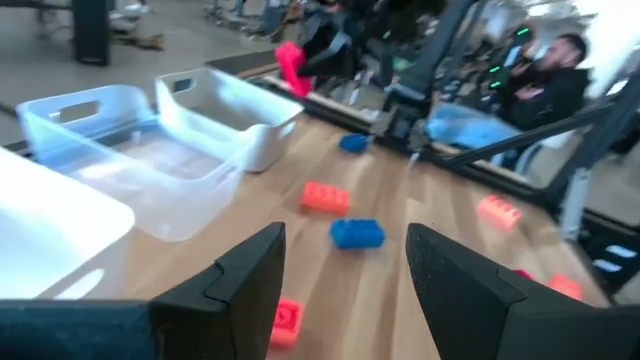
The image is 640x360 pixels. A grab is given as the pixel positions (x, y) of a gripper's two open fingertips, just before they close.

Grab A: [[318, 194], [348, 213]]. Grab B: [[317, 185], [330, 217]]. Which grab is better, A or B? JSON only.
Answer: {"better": "B", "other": "finger_hits_object"}

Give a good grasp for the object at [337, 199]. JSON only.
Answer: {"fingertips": [[297, 193], [353, 210]]}

